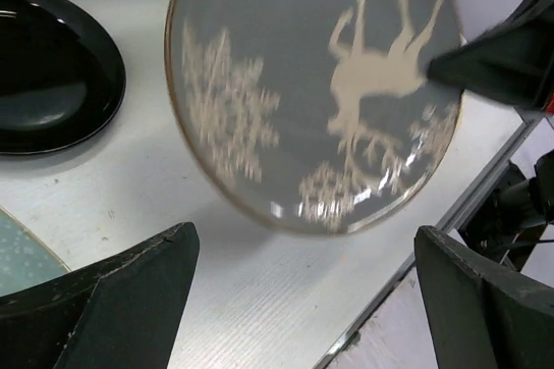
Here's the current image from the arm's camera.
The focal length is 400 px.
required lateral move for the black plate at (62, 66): left
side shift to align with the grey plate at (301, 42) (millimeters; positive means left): +6
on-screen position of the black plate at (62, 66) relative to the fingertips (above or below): above
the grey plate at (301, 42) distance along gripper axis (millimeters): 144
